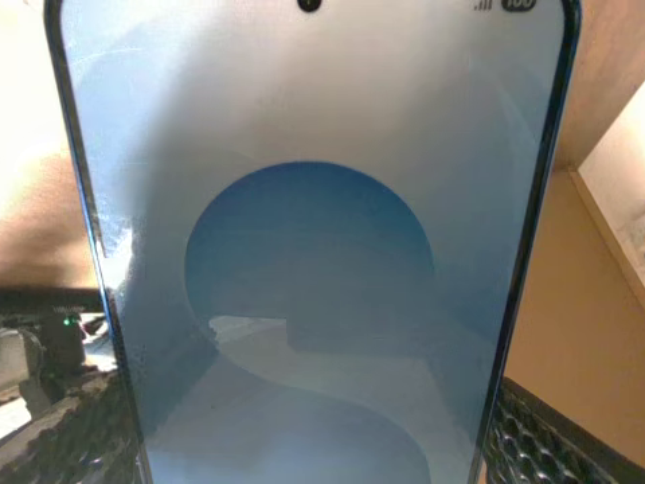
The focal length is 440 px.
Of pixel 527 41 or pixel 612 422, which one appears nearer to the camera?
pixel 527 41

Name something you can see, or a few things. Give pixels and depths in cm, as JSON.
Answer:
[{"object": "phone", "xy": [312, 229], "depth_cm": 7.4}]

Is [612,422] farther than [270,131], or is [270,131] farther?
[612,422]

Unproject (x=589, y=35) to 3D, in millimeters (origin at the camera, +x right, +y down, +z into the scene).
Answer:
(231, -179, 376)

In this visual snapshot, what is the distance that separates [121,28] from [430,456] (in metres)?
0.10

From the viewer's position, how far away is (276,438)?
9.2cm

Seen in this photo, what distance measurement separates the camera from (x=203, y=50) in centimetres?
6.3

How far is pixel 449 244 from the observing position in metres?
0.07

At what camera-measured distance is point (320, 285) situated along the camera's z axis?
78 millimetres

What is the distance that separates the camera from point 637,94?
0.56m

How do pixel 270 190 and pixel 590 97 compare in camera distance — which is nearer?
pixel 270 190

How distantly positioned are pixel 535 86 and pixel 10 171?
32.6 centimetres

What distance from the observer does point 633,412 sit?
0.77m

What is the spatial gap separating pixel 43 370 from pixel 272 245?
0.55m

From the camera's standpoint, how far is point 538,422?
75 mm

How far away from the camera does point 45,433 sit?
0.07 metres

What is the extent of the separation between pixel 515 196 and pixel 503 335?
0.03 m

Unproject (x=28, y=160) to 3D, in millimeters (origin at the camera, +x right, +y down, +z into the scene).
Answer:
(-192, -53, 282)
